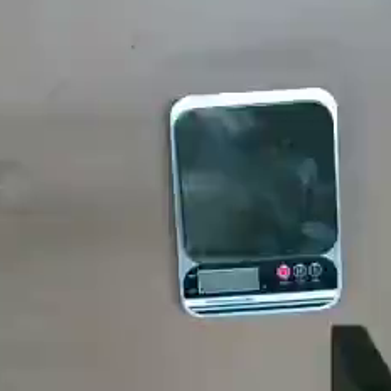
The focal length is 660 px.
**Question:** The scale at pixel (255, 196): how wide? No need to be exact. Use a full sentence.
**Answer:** The width of the scale at pixel (255, 196) is 148 mm.

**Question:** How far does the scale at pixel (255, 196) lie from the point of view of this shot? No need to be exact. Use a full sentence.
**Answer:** The camera is separated from the scale at pixel (255, 196) by 578 mm.

